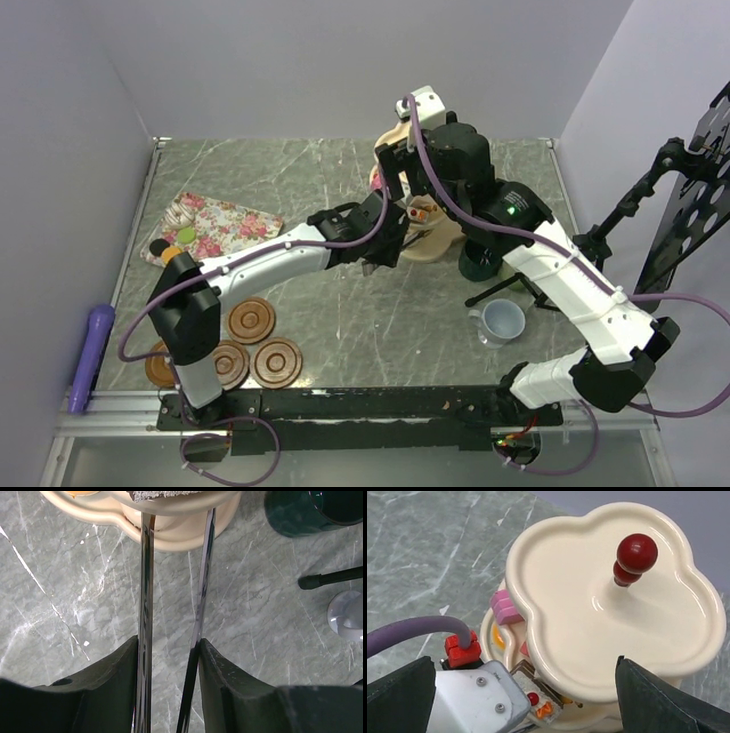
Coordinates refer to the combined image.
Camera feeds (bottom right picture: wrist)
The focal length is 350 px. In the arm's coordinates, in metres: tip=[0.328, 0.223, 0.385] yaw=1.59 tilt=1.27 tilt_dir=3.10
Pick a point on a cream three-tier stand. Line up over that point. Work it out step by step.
Cream three-tier stand: pixel (600, 606)
Going straight down, the gripper lands at: (509, 693)
Error right in the image ~ 0.085 m
Error up in the image ~ 0.093 m
Image right, in the arm's axes = (cos(yaw), sin(yaw)) = (cos(1.59), sin(1.59)) = (-0.019, 1.000)
Image up, in the arm's axes = (-sin(yaw), cos(yaw)) = (-1.000, -0.019)
Move = error right * image right + error up * image up = 0.085 * (-0.019, 1.000) + 0.093 * (-1.000, -0.019) = (-0.095, 0.083) m
New position = tip + move = (0.328, 0.223) + (-0.095, 0.083) = (0.233, 0.306) m
Distance to move = sqrt((-0.095)**2 + 0.083**2) = 0.126 m
Lined up before moving (within 0.02 m)? 0.126 >= 0.02, so no
